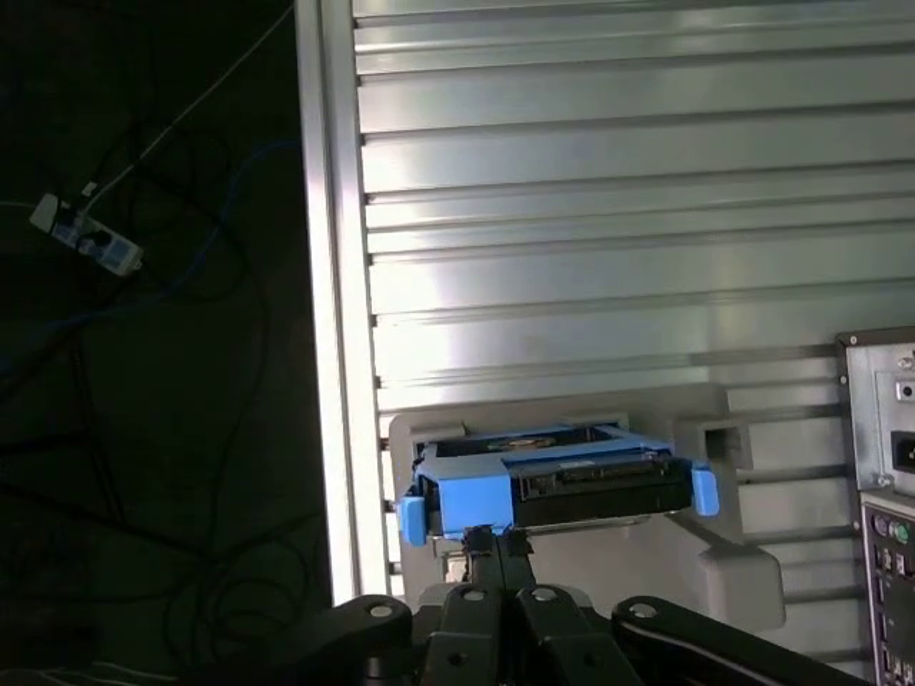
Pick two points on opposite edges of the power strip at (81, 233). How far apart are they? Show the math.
True span ≈ 24.0 cm
Edges: (38, 207), (138, 267)
Span in pixels = √((138 − 38)² + (267 − 207)²) = 117 px
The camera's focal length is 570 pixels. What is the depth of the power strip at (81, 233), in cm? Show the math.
Distance from the camera = focal length × true span / span in pixels = 570 × 24.0 / 117 = 116.9 cm
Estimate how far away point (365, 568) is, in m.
0.360
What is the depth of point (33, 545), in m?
1.151
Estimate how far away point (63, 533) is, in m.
1.153
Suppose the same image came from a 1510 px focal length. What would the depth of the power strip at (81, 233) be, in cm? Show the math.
Distance from the camera = focal length × true span / span in pixels = 1510 × 24.0 / 117 = 309.7 cm
